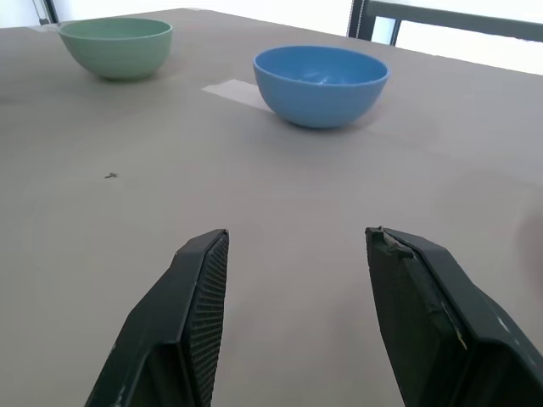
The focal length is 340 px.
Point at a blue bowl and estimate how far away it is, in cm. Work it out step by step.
Location: (297, 93)
Edge pixels: (259, 86), (383, 86)
Size in pixels = 383 - 259 = 124 px
Physical size ≈ 11.2 cm
Depth = focal length * physical size / size in pixels = 340 * 11.2 / 124 = 30.7 cm
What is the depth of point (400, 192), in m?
0.26
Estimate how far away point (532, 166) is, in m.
0.30
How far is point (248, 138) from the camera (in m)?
0.31
